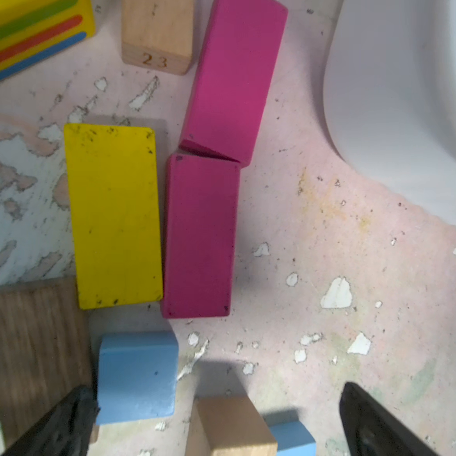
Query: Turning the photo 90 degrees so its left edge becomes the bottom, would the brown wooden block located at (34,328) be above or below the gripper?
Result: below
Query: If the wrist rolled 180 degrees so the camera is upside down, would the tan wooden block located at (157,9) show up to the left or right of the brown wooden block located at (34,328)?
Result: left
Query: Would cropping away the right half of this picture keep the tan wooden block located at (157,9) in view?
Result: yes
